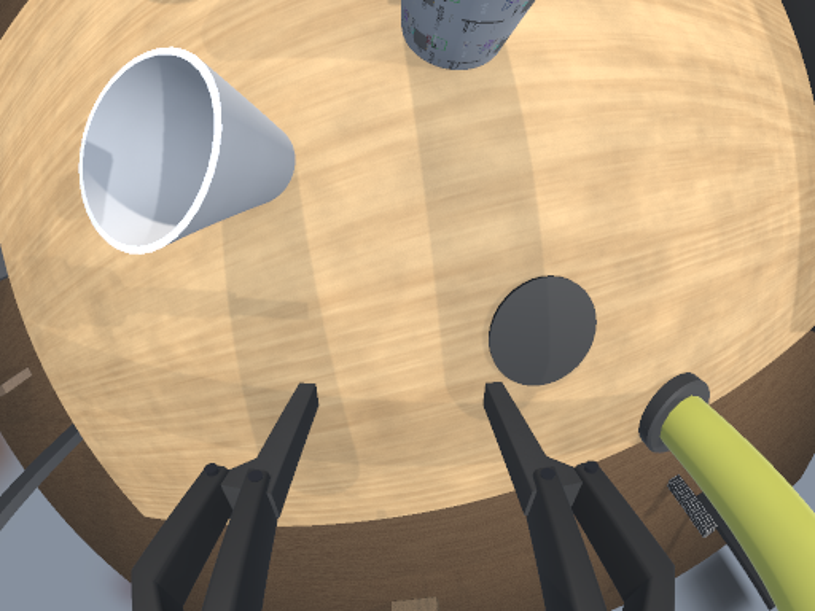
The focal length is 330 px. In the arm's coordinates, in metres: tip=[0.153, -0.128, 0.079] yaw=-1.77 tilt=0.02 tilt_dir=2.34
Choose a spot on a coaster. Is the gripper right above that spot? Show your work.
Coaster: at (542, 330)
Spot straight below the gripper: (402, 319)
Gap right in the picture ≈ 0.100 m
Gap up in the picture ≈ -0.007 m
Picture right, in the arm's axes = (cos(yaw), sin(yaw)) = (cos(-1.77), sin(-1.77)) = (-0.198, -0.980)
Picture up, in the arm's axes = (-sin(yaw), cos(yaw)) = (0.980, -0.198)
Move = gap right × picture right + gap up × picture up = 0.100 × (-0.198, -0.980) + (-0.007) × (0.980, -0.198) = (-0.027, -0.097) m
Goal = tip + move = (0.153, -0.128) + (-0.027, -0.097) = (0.126, -0.225) m
Length of the move = √((-0.027)² + (-0.097)²) = 0.101 m
Lined up (within 0.02 m)? 0.101 ≥ 0.02, so no
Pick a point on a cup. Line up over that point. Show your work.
Cup: at (171, 151)
Spot straight below the gripper: (402, 319)
Gap right in the picture ≈ -0.125 m
Gap up in the picture ≈ 0.115 m
Picture right, in the arm's axes = (cos(yaw), sin(yaw)) = (cos(-1.77), sin(-1.77)) = (-0.198, -0.980)
Picture up, in the arm's axes = (-sin(yaw), cos(yaw)) = (0.980, -0.198)
Move = gap right × picture right + gap up × picture up = -0.125 × (-0.198, -0.980) + 0.115 × (0.980, -0.198) = (0.137, 0.100) m
Goal = tip + move = (0.153, -0.128) + (0.137, 0.100) = (0.290, -0.028) m
Length of the move = √(0.137² + 0.100²) = 0.170 m
Lined up before the move (within 0.02 m)? 0.170 ≥ 0.02, so no
